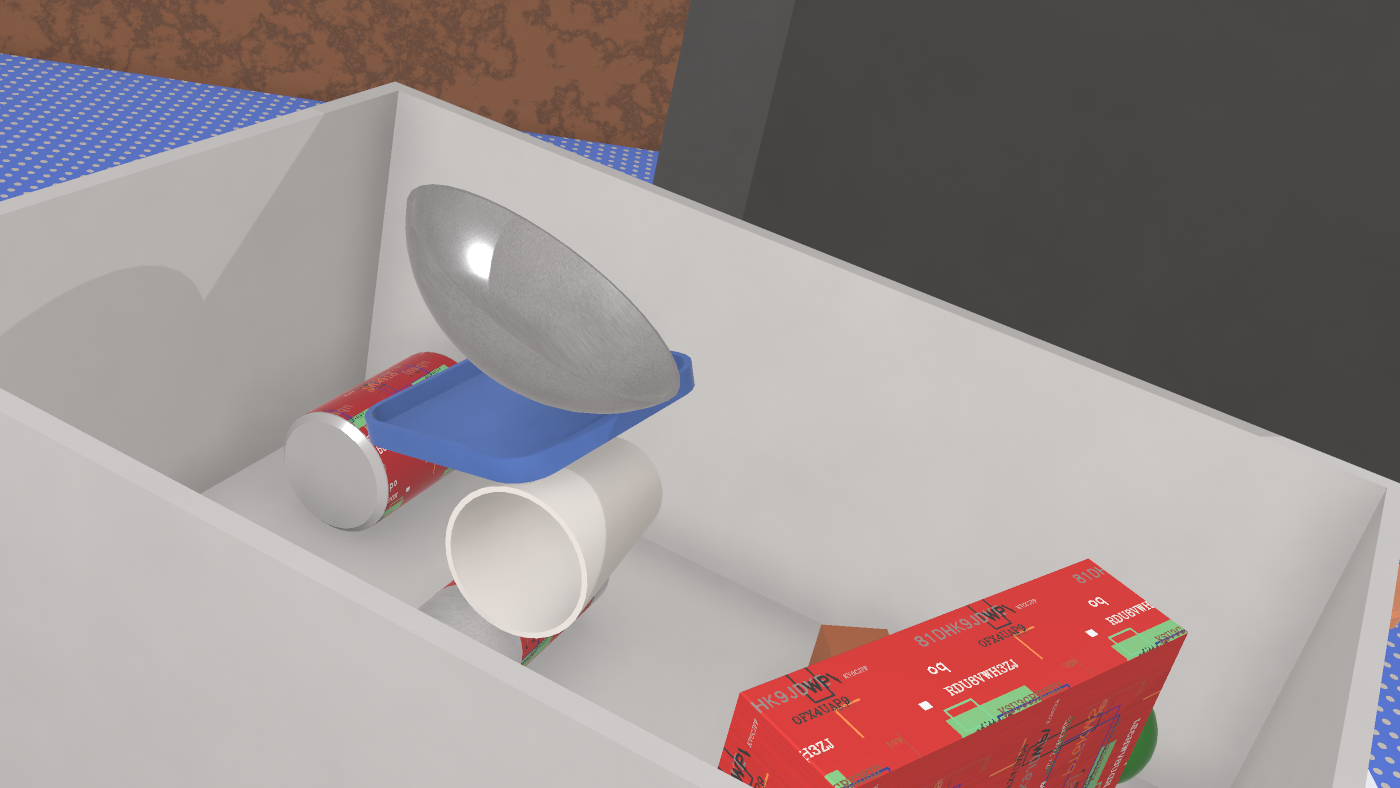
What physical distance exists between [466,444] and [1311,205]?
18.73 inches

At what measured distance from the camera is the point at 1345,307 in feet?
2.748

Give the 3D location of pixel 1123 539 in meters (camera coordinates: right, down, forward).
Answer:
(0.220, 0.076, 0.783)

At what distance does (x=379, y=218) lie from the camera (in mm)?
926

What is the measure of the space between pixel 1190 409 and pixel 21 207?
1.822ft

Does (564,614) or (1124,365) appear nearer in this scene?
(564,614)

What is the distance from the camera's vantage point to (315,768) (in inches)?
20.70

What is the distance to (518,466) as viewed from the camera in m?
0.710

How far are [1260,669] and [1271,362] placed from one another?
0.189 meters

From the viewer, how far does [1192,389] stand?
892 millimetres

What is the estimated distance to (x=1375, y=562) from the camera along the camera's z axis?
64.7cm

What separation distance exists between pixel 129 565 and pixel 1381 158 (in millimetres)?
653

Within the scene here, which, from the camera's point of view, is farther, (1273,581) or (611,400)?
(1273,581)

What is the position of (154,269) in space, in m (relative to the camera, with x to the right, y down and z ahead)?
(-0.276, -0.063, 0.761)

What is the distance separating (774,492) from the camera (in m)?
0.872

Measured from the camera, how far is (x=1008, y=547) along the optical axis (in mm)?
815

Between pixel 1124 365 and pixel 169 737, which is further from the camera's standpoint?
pixel 1124 365
